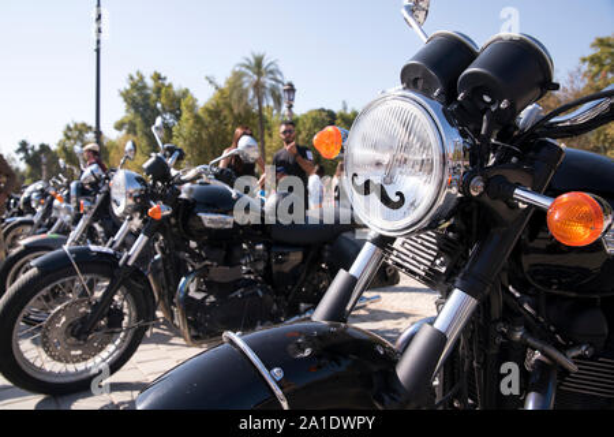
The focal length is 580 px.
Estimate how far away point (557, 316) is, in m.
0.956
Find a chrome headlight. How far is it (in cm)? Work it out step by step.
Location: (403, 164)
Edges: (397, 235), (407, 90)
Size in the image = √((407 - 397)² + (235 - 90)²) = 145 px
True size ≈ 19.7 cm
Distance = focal length × true size / size in the image = 580 × 19.7 / 145 = 78.8 cm
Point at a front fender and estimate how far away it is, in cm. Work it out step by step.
Location: (289, 362)
Edges: (137, 398), (396, 357)
Size in the image = √((396 - 137)² + (398 - 357)²) = 262 px
True size ≈ 32.2 cm
Distance = focal length × true size / size in the image = 580 × 32.2 / 262 = 71.3 cm
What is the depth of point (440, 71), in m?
0.881
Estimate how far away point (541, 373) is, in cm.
90.7
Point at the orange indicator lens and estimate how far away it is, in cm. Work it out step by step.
Location: (576, 219)
Edges: (549, 209), (603, 228)
Size in the image = √((603 - 549)² + (228 - 209)²) = 57 px
True size ≈ 6.9 cm
Distance = focal length × true size / size in the image = 580 × 6.9 / 57 = 70.2 cm
